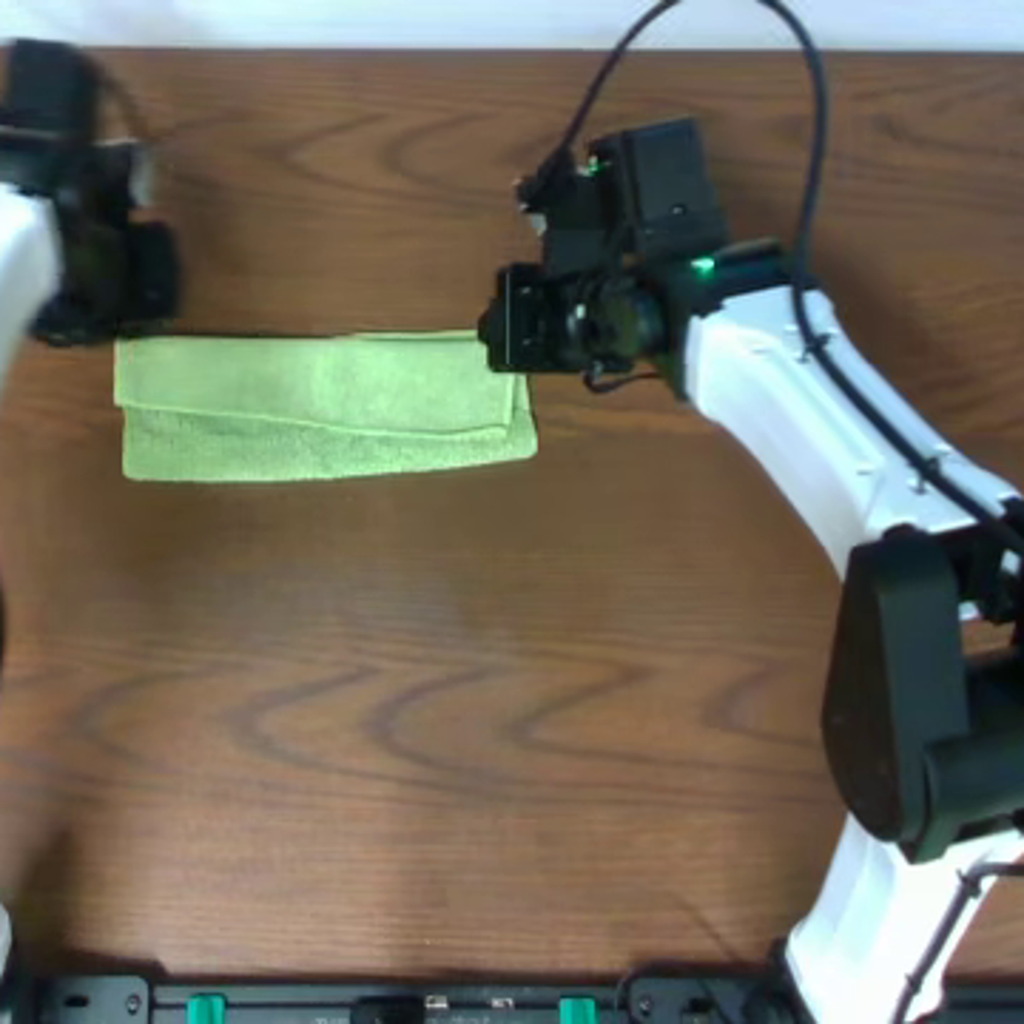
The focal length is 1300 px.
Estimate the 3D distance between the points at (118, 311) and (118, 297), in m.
0.015
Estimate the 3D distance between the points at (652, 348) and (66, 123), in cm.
34.0
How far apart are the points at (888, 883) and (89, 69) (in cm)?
58.4
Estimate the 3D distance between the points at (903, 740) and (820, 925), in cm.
21.7
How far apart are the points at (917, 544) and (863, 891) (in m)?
0.199
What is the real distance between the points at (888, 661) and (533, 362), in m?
0.362
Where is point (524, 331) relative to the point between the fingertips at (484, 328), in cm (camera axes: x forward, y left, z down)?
-10.4, -1.4, 1.6
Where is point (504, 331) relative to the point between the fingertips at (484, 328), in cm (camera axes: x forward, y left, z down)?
-10.5, -0.2, 1.7
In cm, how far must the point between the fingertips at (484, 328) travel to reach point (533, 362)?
10.7
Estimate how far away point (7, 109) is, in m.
0.702
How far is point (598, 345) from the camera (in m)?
0.763
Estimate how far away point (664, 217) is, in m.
0.688
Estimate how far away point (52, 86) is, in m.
0.704
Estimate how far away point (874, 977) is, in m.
0.617
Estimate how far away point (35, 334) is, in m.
0.821
